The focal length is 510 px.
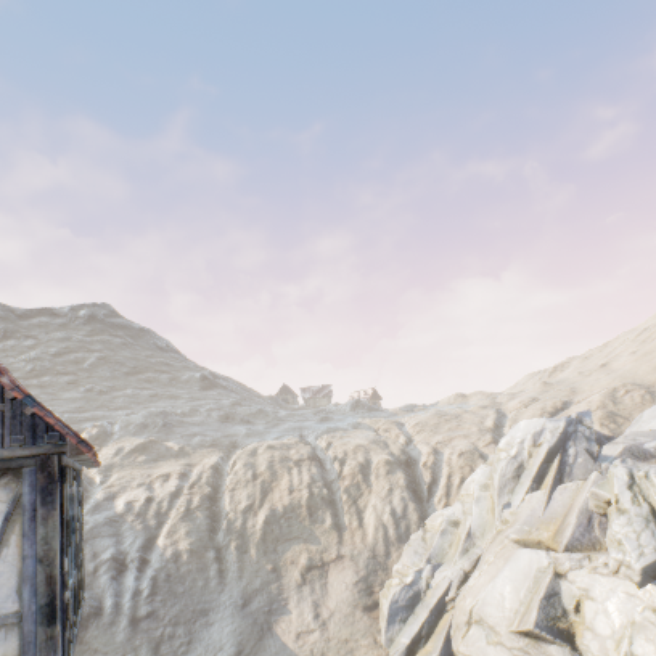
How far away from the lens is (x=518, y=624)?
22.4 m

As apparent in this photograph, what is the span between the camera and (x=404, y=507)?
37.0 m

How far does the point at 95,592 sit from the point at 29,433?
28.3 m

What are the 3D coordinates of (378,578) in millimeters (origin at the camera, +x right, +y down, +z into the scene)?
(3067, 15456, 31045)

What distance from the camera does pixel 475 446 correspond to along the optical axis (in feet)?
147

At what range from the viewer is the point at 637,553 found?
820 inches

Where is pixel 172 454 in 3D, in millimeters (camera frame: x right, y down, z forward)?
(-16091, 13263, 52274)

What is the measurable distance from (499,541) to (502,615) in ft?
14.4

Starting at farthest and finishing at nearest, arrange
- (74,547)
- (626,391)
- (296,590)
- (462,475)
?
1. (626,391)
2. (462,475)
3. (296,590)
4. (74,547)

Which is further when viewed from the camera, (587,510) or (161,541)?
(161,541)

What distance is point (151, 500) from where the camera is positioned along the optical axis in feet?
134

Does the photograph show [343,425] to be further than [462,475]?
Yes

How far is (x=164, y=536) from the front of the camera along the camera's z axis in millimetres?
35043

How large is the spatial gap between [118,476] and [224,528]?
14.8 metres

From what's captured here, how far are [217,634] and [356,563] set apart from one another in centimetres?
957

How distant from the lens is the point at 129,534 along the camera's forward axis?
35469 mm

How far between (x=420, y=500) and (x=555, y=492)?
544 inches

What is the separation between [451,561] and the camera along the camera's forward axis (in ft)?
95.4

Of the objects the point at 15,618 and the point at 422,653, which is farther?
the point at 422,653

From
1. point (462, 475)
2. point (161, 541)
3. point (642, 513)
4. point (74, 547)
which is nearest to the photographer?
point (74, 547)

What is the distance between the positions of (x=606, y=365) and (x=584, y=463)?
128ft

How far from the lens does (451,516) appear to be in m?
33.9

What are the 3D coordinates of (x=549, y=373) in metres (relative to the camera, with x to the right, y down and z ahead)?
(31.90, 6.99, 75.15)
